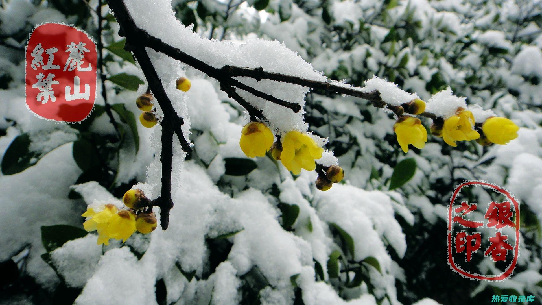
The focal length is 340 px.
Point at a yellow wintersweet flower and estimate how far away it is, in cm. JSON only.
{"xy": [299, 152], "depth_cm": 17.6}
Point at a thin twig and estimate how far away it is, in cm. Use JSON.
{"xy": [316, 84], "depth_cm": 15.6}
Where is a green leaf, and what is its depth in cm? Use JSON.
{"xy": [129, 121], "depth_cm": 27.1}
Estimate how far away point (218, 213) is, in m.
0.27
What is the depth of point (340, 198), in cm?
37.4
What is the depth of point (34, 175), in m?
0.28
